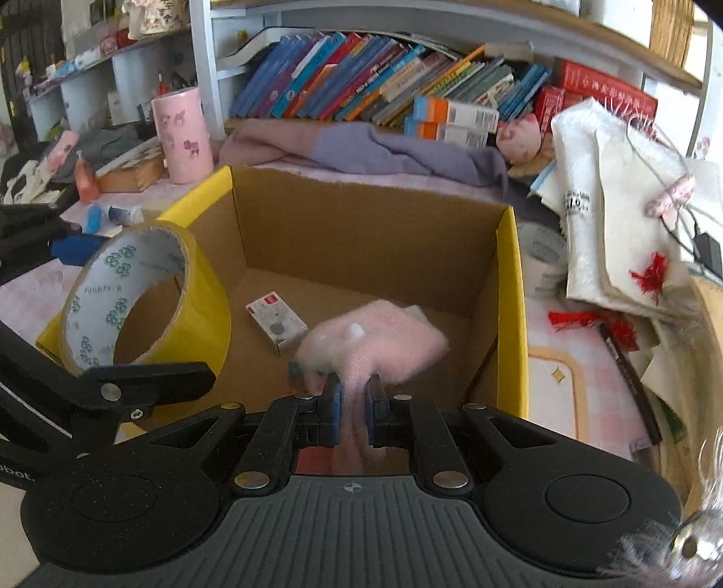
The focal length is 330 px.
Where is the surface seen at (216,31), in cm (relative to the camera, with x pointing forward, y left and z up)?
(49.3, 27.6, 55.7)

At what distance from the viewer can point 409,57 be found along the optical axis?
18.89 inches

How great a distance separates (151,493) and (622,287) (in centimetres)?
36.8

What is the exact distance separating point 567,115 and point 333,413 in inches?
17.55

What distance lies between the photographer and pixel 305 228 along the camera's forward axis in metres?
0.28

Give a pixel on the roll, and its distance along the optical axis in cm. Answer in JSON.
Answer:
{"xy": [204, 294], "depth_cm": 12.9}

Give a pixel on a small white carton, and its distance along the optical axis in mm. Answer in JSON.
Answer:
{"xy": [276, 324], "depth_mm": 271}

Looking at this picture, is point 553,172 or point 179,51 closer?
point 553,172

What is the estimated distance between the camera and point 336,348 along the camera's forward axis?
140 millimetres

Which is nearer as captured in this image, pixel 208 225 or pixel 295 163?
pixel 208 225

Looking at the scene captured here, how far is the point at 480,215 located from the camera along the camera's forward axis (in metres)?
0.23

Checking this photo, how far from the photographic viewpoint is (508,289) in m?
0.17

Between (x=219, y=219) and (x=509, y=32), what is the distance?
65.9 centimetres

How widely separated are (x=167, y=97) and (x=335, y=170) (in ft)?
1.01

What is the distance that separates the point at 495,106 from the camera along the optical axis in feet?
1.60

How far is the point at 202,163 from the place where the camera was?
50.6cm

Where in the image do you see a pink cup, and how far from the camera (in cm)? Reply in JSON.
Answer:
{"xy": [183, 136], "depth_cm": 45.5}

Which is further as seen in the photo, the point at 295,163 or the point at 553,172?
the point at 295,163

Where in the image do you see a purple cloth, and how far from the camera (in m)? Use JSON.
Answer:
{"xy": [383, 149], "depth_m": 0.498}

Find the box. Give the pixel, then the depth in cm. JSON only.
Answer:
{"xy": [362, 226], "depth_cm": 26.5}

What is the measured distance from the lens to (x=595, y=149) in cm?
30.9

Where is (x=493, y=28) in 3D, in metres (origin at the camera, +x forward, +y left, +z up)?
(0.464, -0.287, 0.545)
